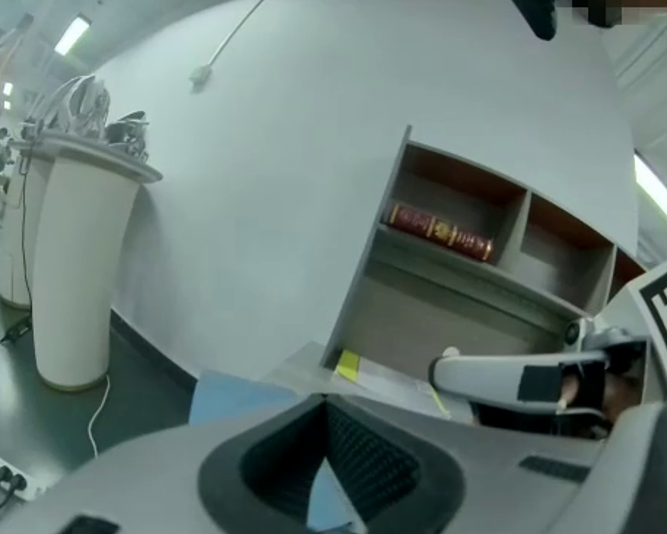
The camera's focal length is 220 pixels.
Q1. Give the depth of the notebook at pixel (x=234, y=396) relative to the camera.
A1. 9.8 inches

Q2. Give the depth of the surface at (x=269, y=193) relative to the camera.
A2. 26.5 inches

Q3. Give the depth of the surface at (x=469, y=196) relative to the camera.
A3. 21.3 inches

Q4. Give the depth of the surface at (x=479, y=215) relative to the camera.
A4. 21.0 inches

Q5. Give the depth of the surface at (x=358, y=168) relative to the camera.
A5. 24.6 inches

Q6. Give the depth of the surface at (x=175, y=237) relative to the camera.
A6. 29.1 inches

